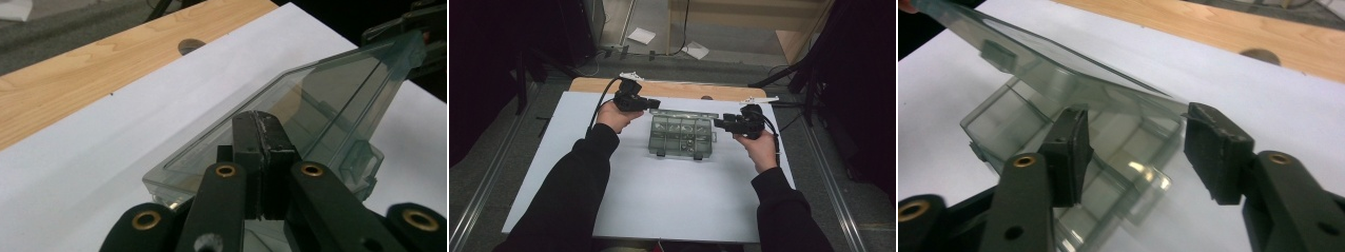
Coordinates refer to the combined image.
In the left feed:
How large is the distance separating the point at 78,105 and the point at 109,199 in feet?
0.416

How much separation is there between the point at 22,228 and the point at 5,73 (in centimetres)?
120.9

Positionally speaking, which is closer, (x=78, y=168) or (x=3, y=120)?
(x=78, y=168)

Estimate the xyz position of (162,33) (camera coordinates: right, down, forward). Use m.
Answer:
(-0.091, -0.141, 0.378)

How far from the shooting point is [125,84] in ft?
1.008

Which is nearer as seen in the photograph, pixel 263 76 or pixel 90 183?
pixel 90 183

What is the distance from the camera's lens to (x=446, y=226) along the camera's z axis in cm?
5.5

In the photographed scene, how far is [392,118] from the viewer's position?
353 mm

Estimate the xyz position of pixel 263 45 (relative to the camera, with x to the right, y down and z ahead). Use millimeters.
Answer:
(62, -126, 384)

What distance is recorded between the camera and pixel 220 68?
1.088 feet

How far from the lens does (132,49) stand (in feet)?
1.128

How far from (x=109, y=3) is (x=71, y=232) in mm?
1610

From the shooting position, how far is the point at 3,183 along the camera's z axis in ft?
0.646

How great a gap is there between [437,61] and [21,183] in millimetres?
352

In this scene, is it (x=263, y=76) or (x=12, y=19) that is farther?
(x=12, y=19)

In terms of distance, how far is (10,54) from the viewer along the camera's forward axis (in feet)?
3.669

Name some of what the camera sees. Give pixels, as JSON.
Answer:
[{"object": "lid", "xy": [328, 100]}]

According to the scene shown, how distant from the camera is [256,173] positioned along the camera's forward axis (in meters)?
0.083
